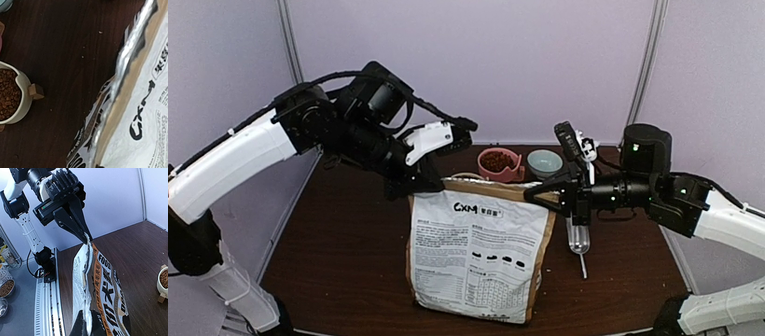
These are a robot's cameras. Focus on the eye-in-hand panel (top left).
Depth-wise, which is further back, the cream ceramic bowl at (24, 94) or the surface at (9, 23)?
The surface at (9, 23).
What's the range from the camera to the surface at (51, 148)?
Approximately 39 centimetres.
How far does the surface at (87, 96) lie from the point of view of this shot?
Approximately 40 centimetres.
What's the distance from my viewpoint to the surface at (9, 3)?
Approximately 46 centimetres.
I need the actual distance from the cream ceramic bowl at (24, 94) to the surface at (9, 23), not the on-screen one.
Approximately 23 centimetres.
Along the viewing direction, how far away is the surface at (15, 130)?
Approximately 42 centimetres.
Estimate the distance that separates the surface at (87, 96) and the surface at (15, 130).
Approximately 18 centimetres.
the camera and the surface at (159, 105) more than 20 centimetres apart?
No.
